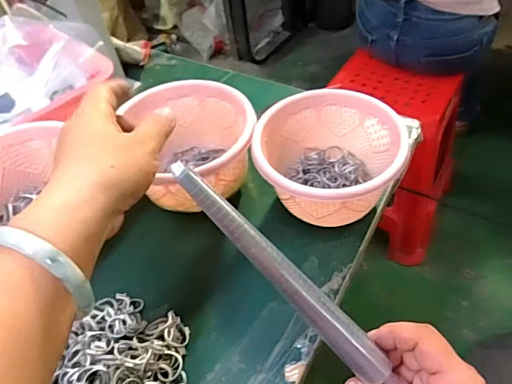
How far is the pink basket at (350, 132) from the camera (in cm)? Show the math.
Edges: (251, 157), (409, 157)
Actual size ≈ 16.3 cm
Size in pixels = 409 - 251 = 158 px
Focal length ≈ 430 px
Distance = focal length * actual size / size in pixels = 430 * 16.3 / 158 = 44.4 cm
